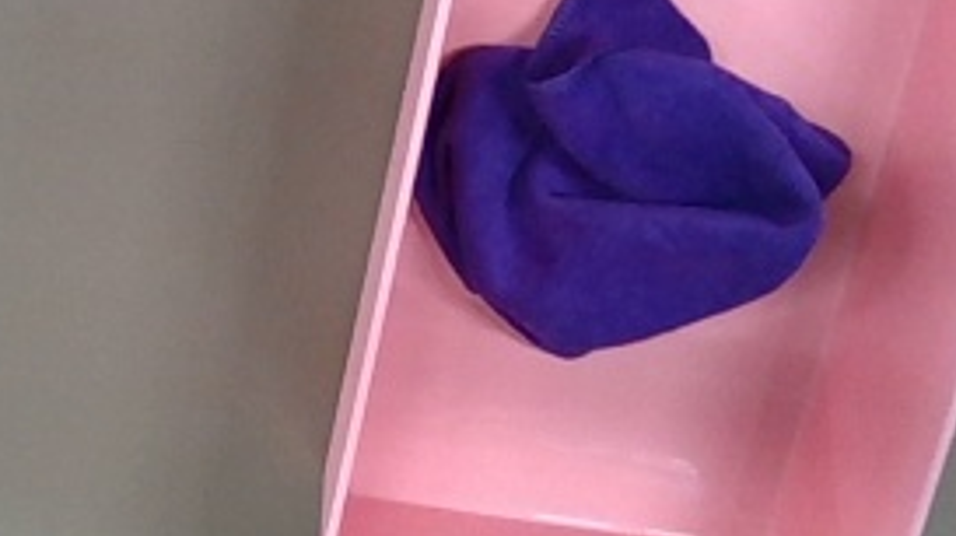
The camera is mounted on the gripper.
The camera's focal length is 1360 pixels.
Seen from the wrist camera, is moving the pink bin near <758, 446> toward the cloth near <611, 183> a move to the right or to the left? left
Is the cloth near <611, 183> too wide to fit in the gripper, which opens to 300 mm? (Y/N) N
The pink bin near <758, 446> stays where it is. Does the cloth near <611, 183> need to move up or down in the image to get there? down
